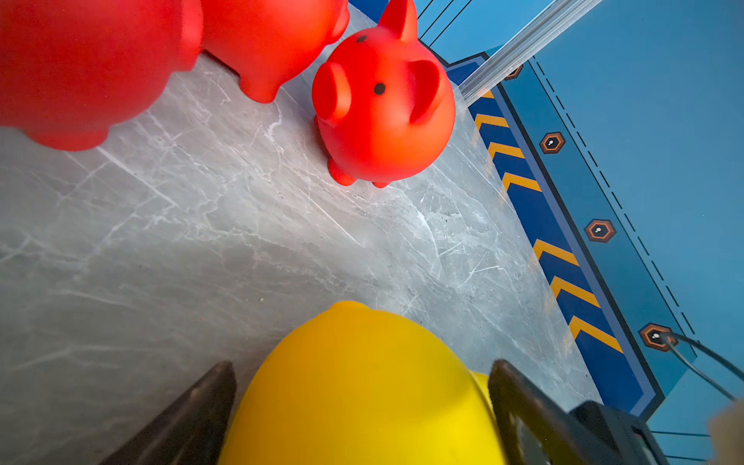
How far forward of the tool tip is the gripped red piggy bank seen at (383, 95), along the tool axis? 4.6 inches
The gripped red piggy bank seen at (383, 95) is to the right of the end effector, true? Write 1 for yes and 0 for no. 1
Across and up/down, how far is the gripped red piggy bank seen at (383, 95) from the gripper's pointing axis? right by 0.5 inches, up by 3.3 inches
